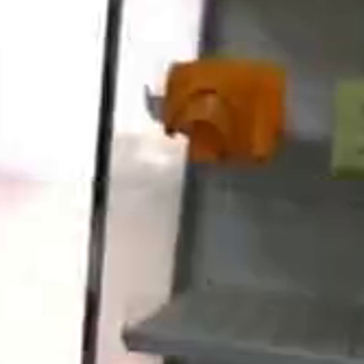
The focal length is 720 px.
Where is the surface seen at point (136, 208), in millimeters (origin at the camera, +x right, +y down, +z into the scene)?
(-96, 61, 1631)

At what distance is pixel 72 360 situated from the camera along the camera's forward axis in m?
1.846

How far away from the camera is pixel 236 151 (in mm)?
1096

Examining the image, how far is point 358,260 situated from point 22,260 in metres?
0.890

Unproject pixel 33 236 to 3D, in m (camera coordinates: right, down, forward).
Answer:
(-0.365, 0.141, 1.881)

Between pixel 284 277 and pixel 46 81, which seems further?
pixel 46 81

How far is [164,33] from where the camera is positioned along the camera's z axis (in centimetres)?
156.9

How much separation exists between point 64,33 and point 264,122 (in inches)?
35.39

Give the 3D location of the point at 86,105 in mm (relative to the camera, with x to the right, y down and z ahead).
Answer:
(-223, -177, 1830)

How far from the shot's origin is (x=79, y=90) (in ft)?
6.016

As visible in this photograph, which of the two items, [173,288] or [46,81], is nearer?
[173,288]

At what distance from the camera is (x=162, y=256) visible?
5.336 feet

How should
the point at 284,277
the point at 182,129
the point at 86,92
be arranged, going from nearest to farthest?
the point at 182,129 → the point at 284,277 → the point at 86,92

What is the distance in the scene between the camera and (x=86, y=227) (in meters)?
1.832

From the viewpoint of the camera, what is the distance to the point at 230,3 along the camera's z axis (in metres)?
1.523

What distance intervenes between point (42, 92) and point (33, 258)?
408mm

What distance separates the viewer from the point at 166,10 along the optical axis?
5.119ft

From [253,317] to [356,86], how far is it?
45.1cm

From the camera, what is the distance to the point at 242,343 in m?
1.114

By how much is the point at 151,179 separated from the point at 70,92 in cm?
36.7

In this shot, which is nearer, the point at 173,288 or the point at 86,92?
the point at 173,288

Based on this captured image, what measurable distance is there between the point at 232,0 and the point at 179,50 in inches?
5.96

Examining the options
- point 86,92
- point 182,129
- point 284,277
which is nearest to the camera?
point 182,129
